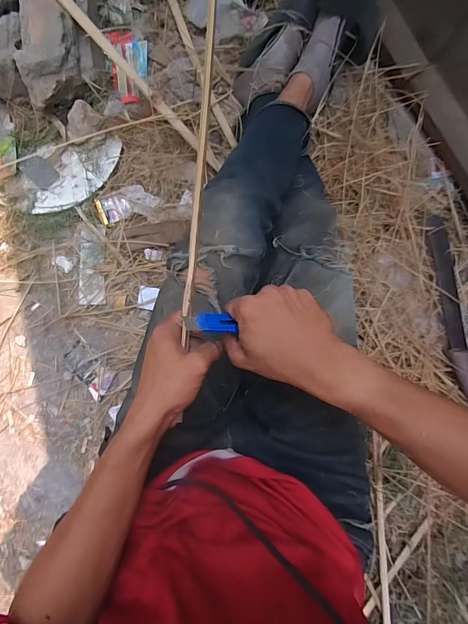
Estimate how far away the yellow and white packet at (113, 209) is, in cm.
85.4
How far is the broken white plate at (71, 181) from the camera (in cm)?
85.7
